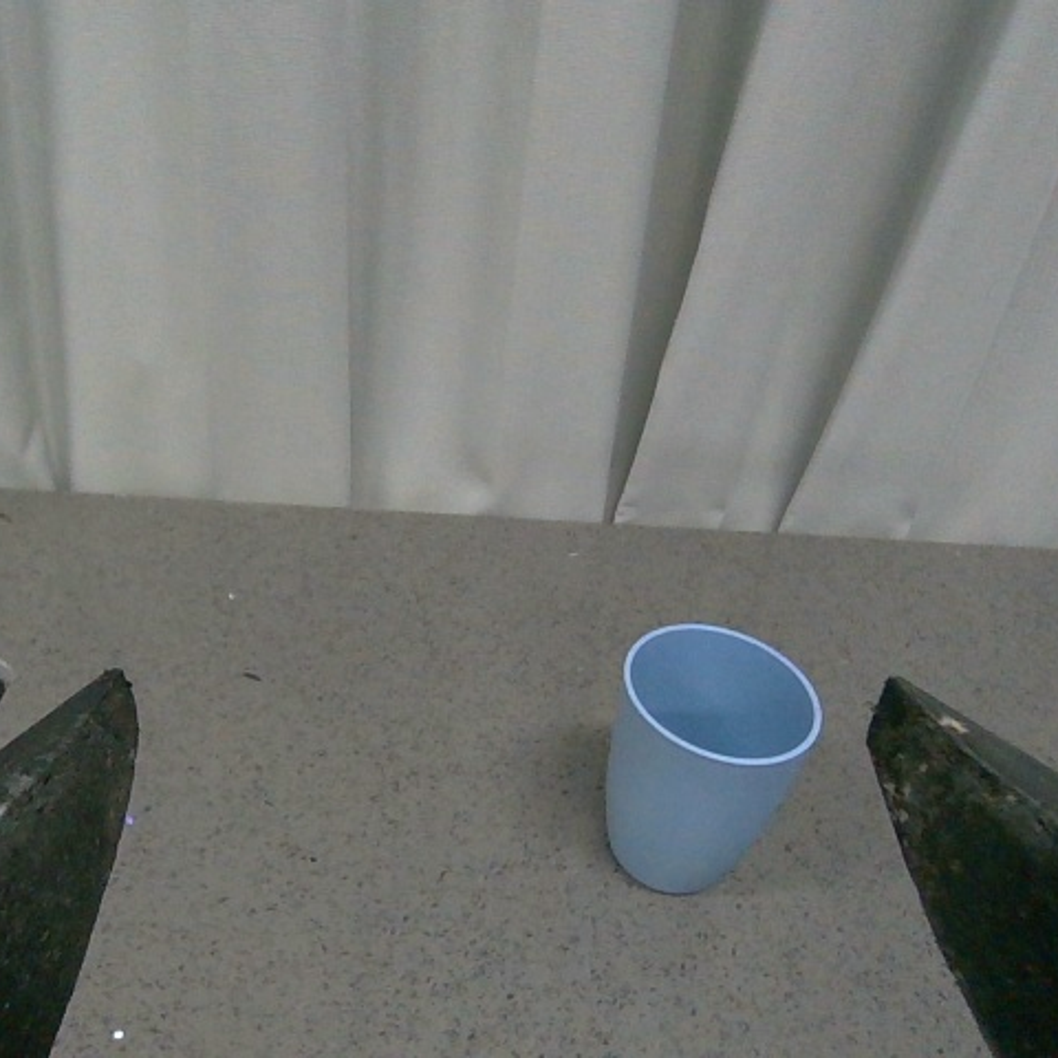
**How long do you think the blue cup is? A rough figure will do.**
The longest side of the blue cup is approximately 12 cm.

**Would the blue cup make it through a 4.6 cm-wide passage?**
No.

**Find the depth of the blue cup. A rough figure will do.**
The depth of the blue cup is 40 cm.

